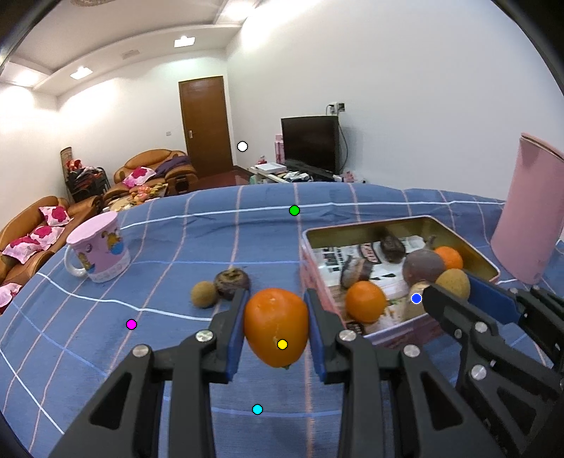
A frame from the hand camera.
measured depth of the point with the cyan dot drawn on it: 11.8 centimetres
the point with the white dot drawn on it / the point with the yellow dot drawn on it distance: 396.5 centimetres
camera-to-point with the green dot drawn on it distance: 31.1 centimetres
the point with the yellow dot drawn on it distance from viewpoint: 8.9 centimetres
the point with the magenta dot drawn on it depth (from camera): 18.5 centimetres
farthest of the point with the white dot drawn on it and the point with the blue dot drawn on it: The point with the white dot drawn on it
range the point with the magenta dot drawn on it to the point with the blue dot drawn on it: 28.6 centimetres
